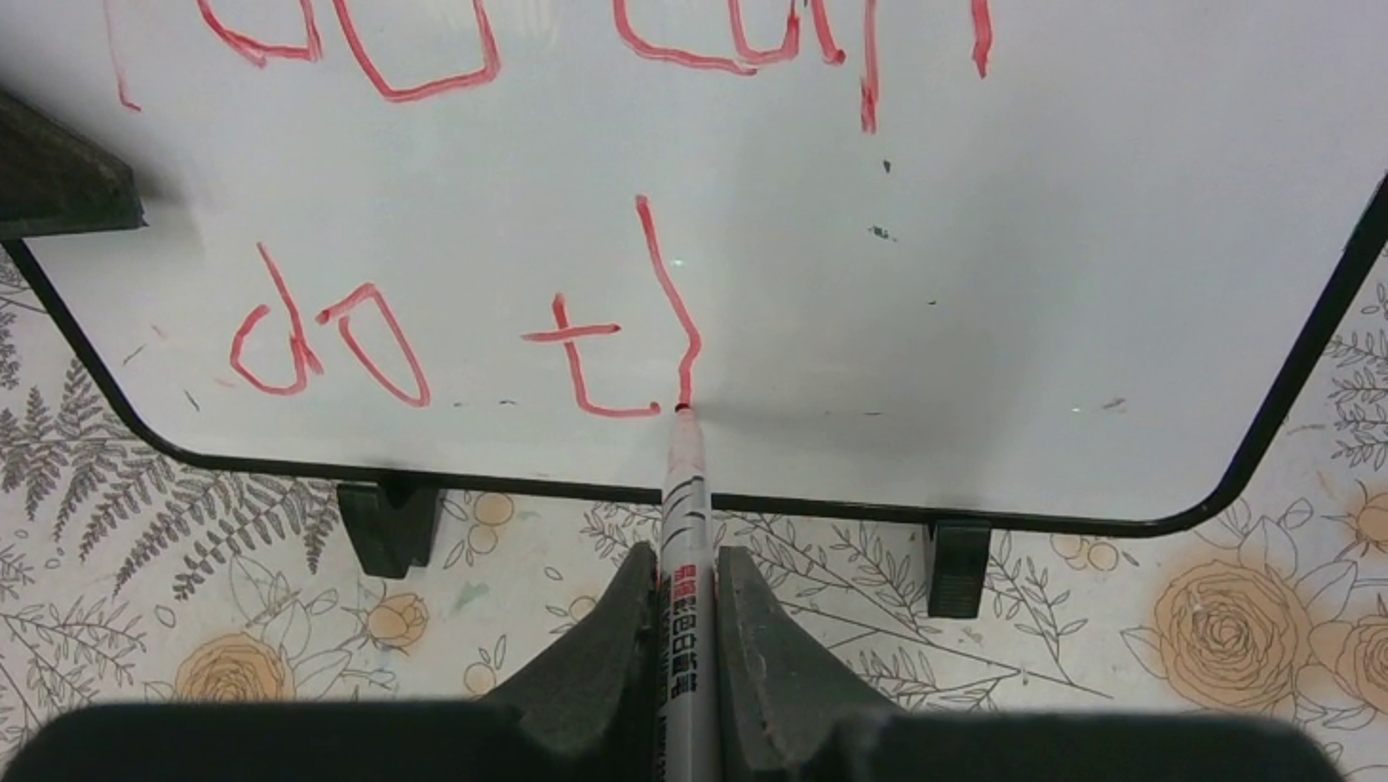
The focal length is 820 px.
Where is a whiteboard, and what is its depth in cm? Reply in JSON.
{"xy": [1063, 267], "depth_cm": 15.9}
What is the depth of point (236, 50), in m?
0.16
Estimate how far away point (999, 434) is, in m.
0.19
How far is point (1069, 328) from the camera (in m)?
0.17
